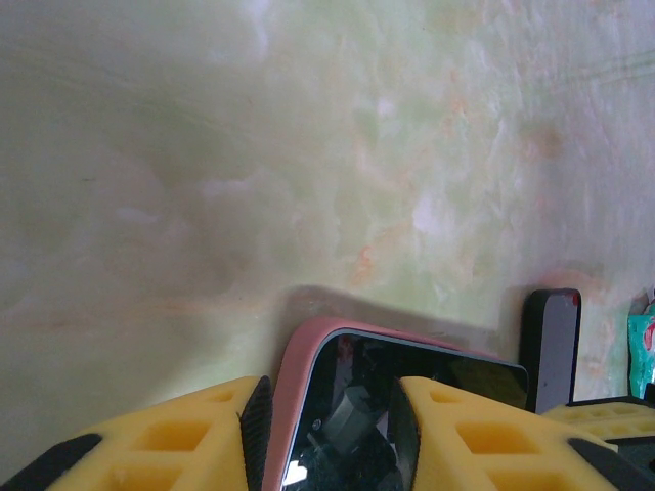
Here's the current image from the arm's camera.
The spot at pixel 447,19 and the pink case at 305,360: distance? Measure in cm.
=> 15.5 centimeters
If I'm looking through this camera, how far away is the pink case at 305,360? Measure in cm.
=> 11.2 centimeters
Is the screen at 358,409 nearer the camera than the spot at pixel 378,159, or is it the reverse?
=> the screen at 358,409
